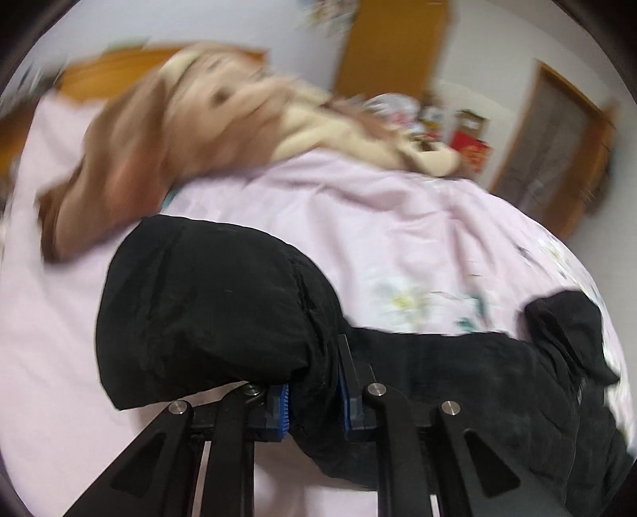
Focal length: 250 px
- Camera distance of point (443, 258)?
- 37 cm
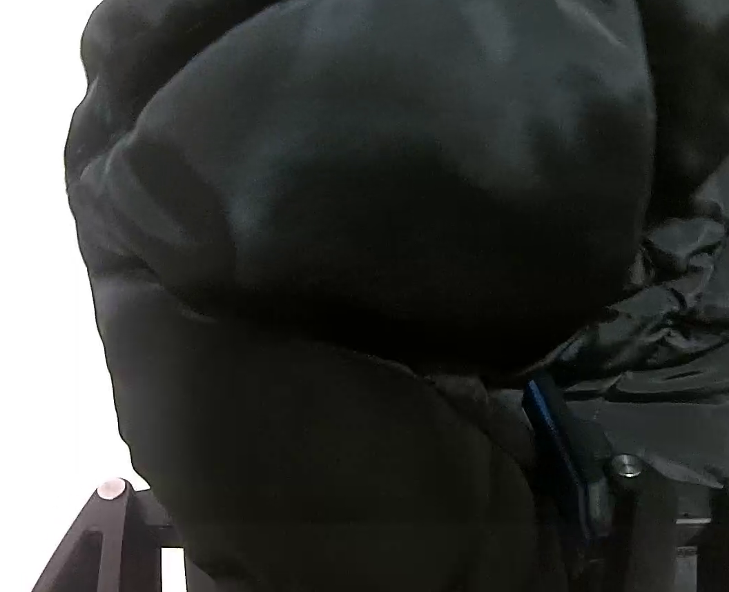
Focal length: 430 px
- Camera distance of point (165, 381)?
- 7 cm
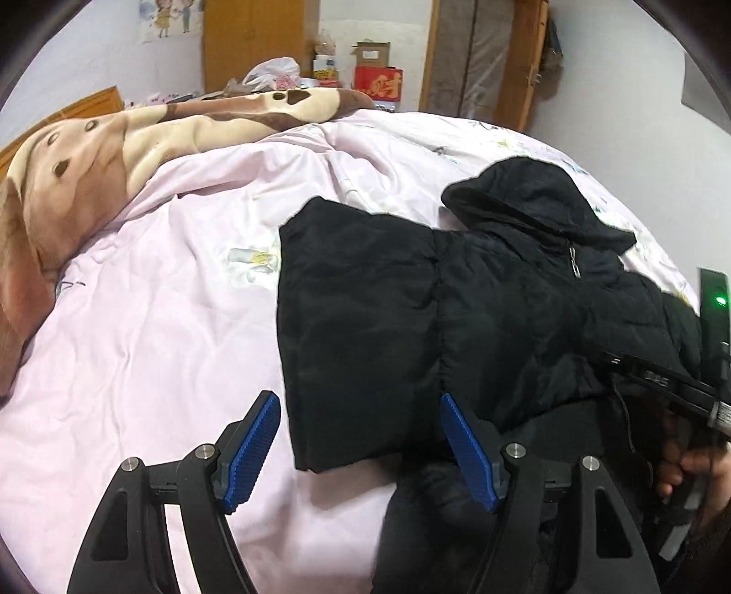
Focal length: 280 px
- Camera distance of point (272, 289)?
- 26 cm
